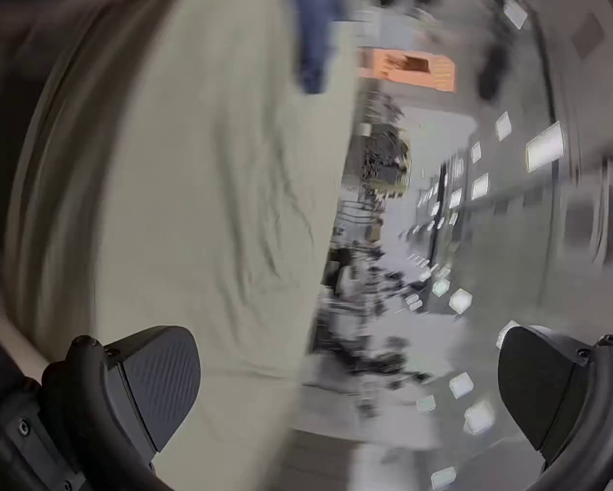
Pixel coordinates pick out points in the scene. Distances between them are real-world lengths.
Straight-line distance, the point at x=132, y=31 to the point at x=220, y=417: 62 centimetres.
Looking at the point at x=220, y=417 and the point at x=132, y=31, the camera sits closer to the point at x=132, y=31.
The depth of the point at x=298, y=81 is 42 centimetres.
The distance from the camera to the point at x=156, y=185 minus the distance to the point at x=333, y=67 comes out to -36 centimetres.
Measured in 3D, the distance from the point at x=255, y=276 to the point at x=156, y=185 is 30 centimetres.
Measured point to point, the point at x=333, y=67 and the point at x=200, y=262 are 55 centimetres apart.
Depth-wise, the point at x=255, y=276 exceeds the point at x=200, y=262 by 18 centimetres.
